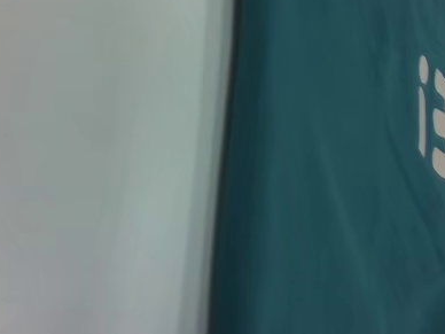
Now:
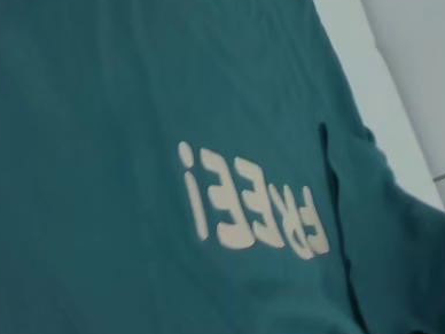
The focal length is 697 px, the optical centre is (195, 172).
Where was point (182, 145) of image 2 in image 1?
[422, 59]
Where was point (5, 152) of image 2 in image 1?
[294, 5]
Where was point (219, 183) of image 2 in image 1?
[443, 109]
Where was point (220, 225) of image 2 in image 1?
[436, 150]
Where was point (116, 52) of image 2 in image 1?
out of view
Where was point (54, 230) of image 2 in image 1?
[315, 94]
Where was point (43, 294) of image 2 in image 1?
[298, 148]
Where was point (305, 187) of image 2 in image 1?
out of view
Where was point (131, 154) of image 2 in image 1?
[382, 50]
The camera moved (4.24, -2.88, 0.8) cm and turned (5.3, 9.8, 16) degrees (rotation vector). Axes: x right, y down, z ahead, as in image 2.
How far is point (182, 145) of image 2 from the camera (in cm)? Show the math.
Match in image 1: (422, 59)
Lens distortion: small
With the camera's turn undone = (422, 59) rotated by (-5.3, -9.8, -16) degrees = (266, 87)
Disparity in x = 266 - 182 = 84 px
Pixels from centre = 266 - 195 = 71 px
Depth = (focal length * move right - pixels from centre * move ahead) / disparity = (697 * 4.24 - 71 * 0.8) / 84 = (2955.28 - 56.8) / 84 = 2898.48 / 84 = 34.5 cm
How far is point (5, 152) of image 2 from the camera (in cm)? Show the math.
Match in image 1: (294, 5)
Lens distortion: small
With the camera's turn undone = (294, 5) rotated by (-5.3, -9.8, -16) degrees = (135, 68)
Disparity in x = 135 - 5 = 130 px
Pixels from centre = 135 - 195 = -60 px
Depth = (focal length * move right - pixels from centre * move ahead) / disparity = (697 * 4.24 - (-60) * 0.8) / 130 = (2955.28 - (-48)) / 130 = 3003.28 / 130 = 23.1 cm
